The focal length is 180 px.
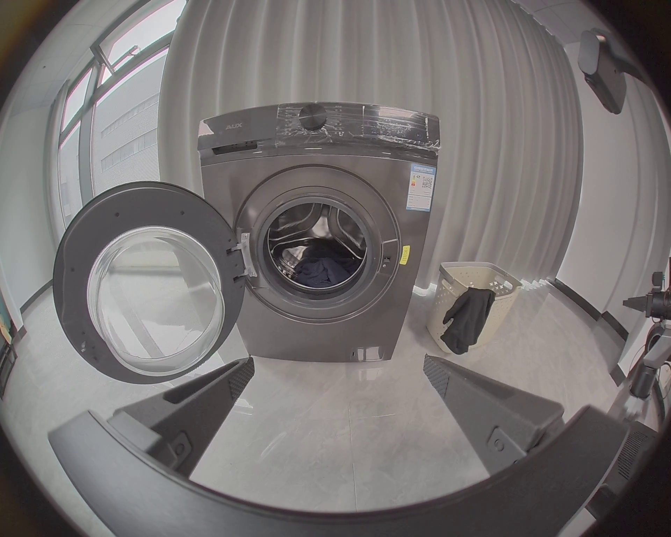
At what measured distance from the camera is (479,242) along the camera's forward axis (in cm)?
102.3

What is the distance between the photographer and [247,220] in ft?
1.427

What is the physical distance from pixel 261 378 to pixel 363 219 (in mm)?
667

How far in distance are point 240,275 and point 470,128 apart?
4.415 ft

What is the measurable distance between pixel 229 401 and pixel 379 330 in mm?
583

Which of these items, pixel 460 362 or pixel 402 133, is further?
pixel 460 362

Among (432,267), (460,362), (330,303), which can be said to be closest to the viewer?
(330,303)

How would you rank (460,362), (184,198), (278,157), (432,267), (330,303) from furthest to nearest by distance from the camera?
(432,267) → (460,362) → (330,303) → (278,157) → (184,198)

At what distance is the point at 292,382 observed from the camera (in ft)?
1.967

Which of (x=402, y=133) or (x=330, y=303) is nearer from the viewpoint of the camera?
(x=402, y=133)

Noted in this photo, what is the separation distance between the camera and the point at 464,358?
2.189 feet

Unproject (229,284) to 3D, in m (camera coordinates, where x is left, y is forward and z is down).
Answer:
(0.269, 0.422, 0.043)

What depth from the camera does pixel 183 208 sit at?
287 millimetres

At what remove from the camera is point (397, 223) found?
1.417ft

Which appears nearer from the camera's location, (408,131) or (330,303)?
(408,131)

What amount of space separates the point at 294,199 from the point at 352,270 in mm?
364

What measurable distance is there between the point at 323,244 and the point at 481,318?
698mm

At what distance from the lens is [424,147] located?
13.25 inches

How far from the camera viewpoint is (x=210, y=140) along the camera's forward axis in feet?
1.059

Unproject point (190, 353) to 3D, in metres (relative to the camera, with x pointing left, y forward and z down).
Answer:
(0.322, 0.317, 0.192)

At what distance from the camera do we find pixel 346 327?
0.584 metres

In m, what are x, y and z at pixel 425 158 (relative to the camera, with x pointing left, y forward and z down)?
(-0.212, 0.358, -0.254)

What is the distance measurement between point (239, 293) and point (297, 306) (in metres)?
0.178
